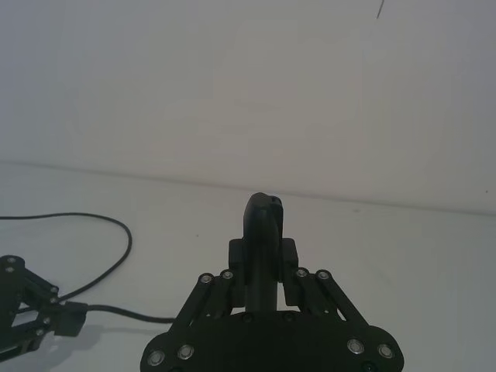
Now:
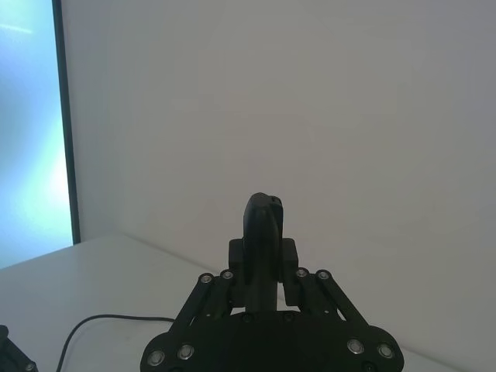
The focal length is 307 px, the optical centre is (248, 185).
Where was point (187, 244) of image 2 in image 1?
[75, 154]
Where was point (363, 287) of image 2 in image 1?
[244, 153]
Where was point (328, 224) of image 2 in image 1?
[208, 102]
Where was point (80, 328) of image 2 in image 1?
out of view
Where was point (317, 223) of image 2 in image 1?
[198, 103]
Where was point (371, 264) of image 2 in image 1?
[247, 131]
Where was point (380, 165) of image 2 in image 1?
[243, 38]
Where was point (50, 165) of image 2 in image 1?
out of view
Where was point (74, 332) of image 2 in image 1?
out of view
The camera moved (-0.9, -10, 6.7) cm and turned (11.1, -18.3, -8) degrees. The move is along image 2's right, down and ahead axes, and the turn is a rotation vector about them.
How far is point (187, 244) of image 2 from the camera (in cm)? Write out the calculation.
Match in image 1: (75, 154)
Lens distortion: small
Without the rotation = (75, 154) rotated by (-11.1, 18.3, 8) degrees = (190, 199)
Shift in y = 199 - 244 = -45 px
Pixels from centre = 199 - 185 = 14 px
Depth = (focal length * move down - pixels from centre * move ahead) / shift = (307 * (-10) - 14 * 6.7) / (-45) = (-3070 - 93.8) / (-45) = -3163.8 / (-45) = 70.3 cm
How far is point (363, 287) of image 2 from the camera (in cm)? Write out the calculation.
Match in image 1: (244, 153)
Lens distortion: small
Without the rotation = (244, 153) rotated by (-11.1, 18.3, 8) degrees = (346, 220)
Shift in y = 220 - 287 = -67 px
Pixels from centre = 220 - 185 = 35 px
Depth = (focal length * move down - pixels from centre * move ahead) / shift = (307 * (-10) - 35 * 6.7) / (-67) = (-3070 - 234.5) / (-67) = -3304.5 / (-67) = 49.3 cm
